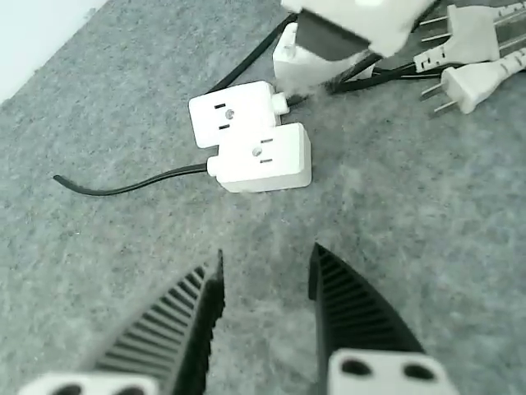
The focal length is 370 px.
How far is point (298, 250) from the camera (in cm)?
18.8
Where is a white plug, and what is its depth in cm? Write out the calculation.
Location: (269, 160)
Opposite edges: (207, 166), (310, 153)
Apparent size = √((310 − 207)² + (166 − 153)²) = 104 px
Real size ≈ 5.8 cm
Depth = focal length × real size / apparent size = 370 × 5.8 / 104 = 20.6 cm
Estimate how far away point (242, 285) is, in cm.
19.0
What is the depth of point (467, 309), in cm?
15.4
